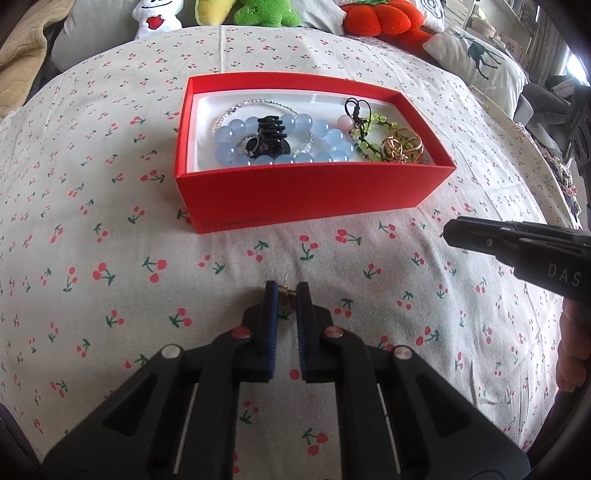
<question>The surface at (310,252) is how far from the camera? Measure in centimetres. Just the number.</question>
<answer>13.5</answer>
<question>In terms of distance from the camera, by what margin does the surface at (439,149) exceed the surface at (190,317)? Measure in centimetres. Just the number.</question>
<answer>3.4</answer>
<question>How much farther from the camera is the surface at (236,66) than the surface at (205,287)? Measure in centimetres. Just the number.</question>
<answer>12.1</answer>
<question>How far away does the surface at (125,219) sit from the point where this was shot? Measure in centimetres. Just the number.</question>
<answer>12.1</answer>
